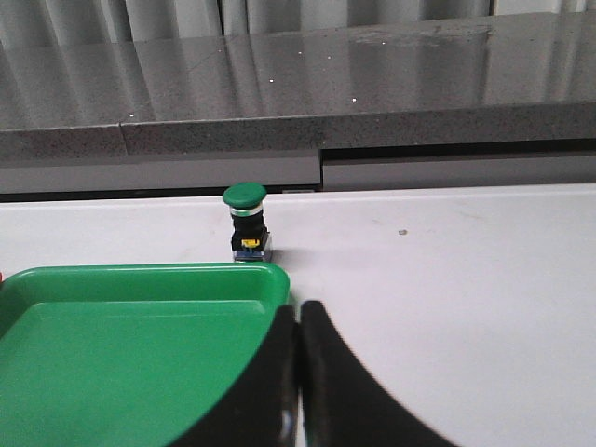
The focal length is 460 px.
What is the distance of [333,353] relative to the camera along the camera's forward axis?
8.7 cm

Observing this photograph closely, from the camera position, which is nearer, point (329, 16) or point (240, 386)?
point (240, 386)

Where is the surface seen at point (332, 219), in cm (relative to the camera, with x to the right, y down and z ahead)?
(4.1, 0.7, 49.9)

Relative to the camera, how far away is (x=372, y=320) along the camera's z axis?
361 mm

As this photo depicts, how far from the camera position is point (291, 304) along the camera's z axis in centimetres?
38.5

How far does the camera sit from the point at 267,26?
1.040 metres

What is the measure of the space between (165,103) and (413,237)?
353 millimetres

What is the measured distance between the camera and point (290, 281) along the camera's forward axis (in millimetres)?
413

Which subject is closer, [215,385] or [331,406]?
[331,406]

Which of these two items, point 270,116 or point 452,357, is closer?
point 452,357

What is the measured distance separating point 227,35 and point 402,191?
0.691 meters

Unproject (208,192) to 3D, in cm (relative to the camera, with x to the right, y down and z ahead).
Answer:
(-11.0, -2.6, 58.0)

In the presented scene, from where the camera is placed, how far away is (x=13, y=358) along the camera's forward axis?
0.358 metres

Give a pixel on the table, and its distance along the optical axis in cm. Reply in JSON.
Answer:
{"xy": [447, 252], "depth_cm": 42.9}

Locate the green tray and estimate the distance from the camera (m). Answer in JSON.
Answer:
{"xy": [141, 345], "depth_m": 0.358}

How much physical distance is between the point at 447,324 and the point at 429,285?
0.046m

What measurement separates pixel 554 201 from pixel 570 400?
0.868 ft

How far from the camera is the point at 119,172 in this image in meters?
0.575

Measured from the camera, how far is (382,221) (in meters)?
0.488
